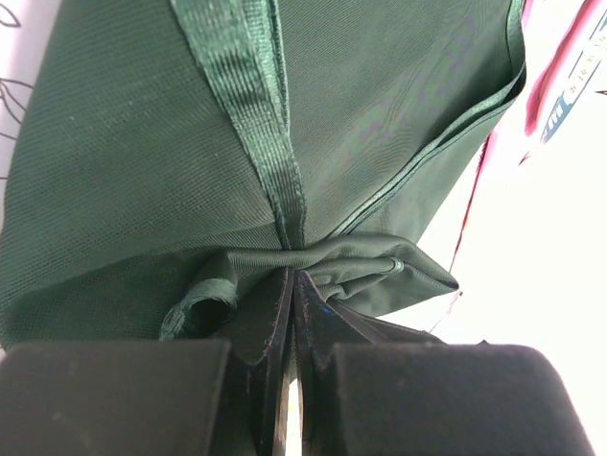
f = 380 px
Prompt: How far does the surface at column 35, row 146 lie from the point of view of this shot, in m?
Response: I'd say 0.066 metres.

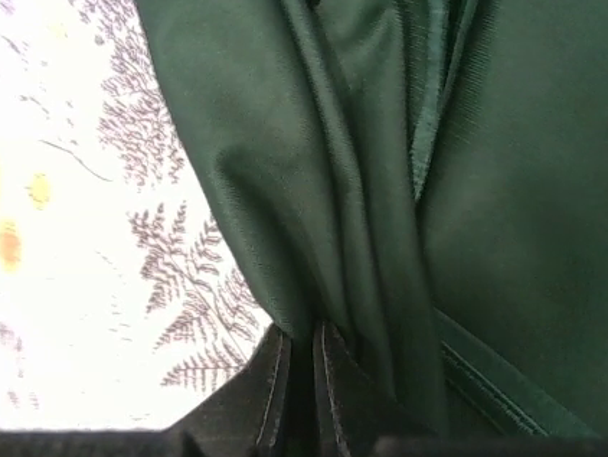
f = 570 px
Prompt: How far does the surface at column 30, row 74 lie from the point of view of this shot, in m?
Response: I'd say 0.255 metres.

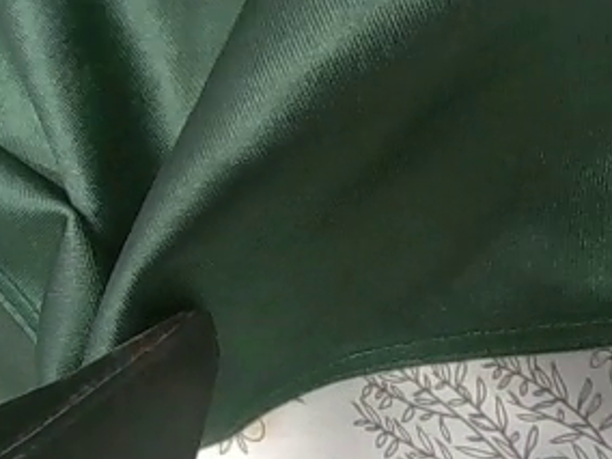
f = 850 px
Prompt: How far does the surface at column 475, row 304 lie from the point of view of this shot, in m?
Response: I'd say 0.165 metres.

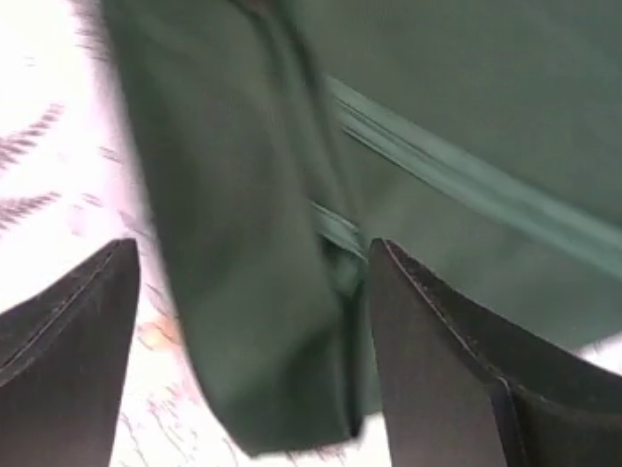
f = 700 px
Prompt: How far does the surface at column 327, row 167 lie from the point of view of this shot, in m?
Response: I'd say 0.231 metres.

